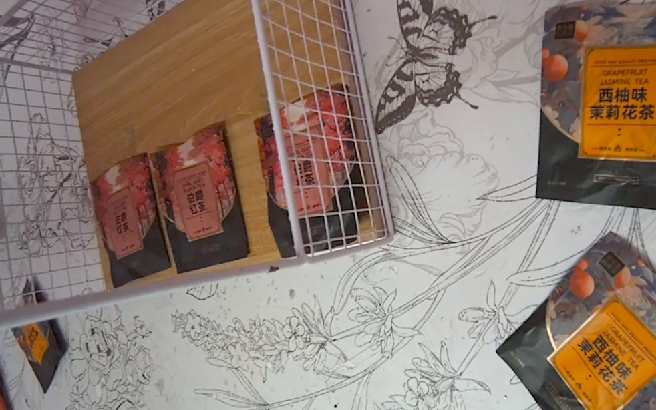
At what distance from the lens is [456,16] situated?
242mm

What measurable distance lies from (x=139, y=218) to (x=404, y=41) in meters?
0.258

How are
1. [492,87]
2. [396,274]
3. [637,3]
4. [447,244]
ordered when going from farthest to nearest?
[396,274], [447,244], [492,87], [637,3]

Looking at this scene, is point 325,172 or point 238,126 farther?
point 238,126

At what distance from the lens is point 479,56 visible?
0.770 feet

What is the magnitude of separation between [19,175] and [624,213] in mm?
591

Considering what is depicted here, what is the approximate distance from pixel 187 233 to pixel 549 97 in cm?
27.6

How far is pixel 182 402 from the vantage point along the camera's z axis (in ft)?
1.371

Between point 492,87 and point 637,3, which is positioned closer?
point 637,3

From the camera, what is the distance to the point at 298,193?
0.962 ft

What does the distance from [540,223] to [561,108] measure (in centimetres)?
5.6

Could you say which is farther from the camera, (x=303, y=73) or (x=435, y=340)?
(x=303, y=73)

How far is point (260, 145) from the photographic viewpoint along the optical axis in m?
0.321

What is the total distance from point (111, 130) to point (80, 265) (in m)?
0.142

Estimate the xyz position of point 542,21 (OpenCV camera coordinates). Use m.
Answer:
(0.110, -0.089, 0.212)

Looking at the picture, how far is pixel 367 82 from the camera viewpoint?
0.281 metres

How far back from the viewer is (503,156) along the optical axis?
0.753 feet

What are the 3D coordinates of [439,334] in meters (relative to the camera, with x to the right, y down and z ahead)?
(0.068, 0.072, 0.261)

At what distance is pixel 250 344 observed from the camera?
0.361m

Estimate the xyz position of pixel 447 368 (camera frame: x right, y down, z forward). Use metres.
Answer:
(0.072, 0.091, 0.260)

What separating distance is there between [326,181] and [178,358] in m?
0.228

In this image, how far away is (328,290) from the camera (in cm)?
31.2

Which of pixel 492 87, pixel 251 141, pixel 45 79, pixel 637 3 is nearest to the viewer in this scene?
pixel 637 3
